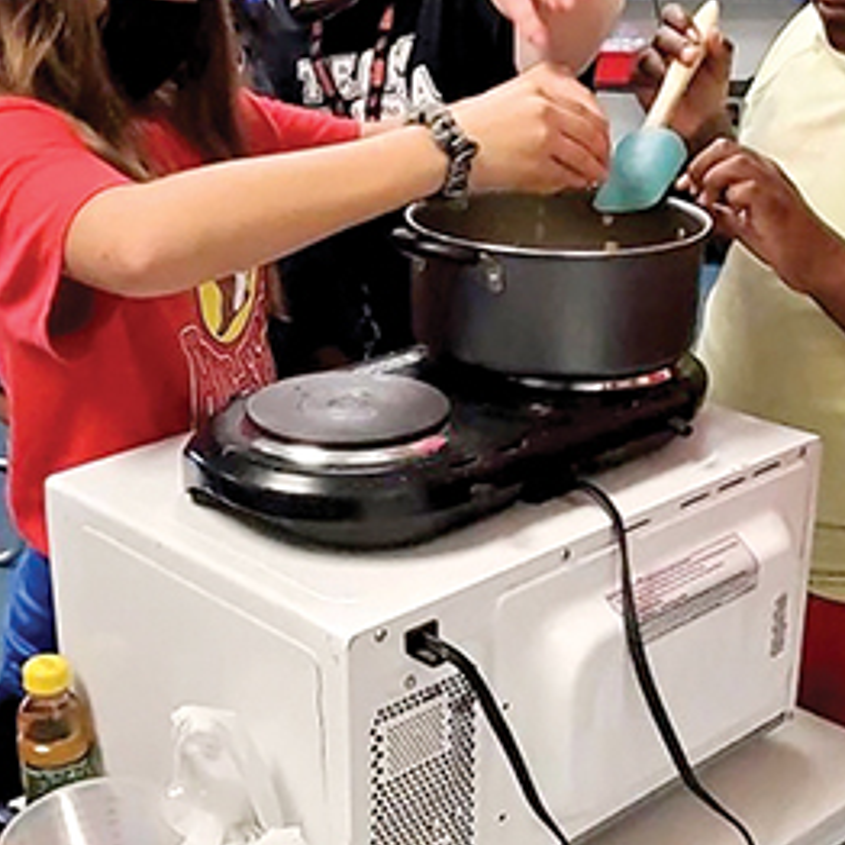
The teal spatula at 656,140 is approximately 5 centimeters in width.
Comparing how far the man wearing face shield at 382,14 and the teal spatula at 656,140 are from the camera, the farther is the man wearing face shield.
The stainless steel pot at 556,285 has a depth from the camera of 146 centimeters.
